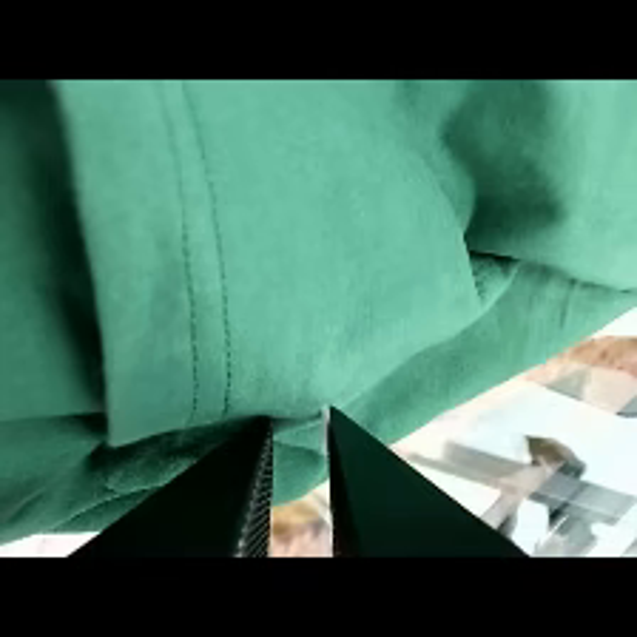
<question>What depth does the camera see the surface at (354, 120) at? Tell me briefly.</question>
<answer>Looks like 13.8 cm.</answer>
<question>Find the depth of the surface at (493, 308). Tell me briefly.</question>
<answer>24.6 cm.</answer>
<question>Judging from the image, how far is the surface at (524, 325) from the surface at (280, 189)? Tell me briefly.</question>
<answer>About 16.4 cm apart.</answer>
<question>Depth-wise, the surface at (356, 319) or the surface at (524, 325): which comes first? Tell me briefly.</question>
<answer>The surface at (356, 319), by the look of it.</answer>
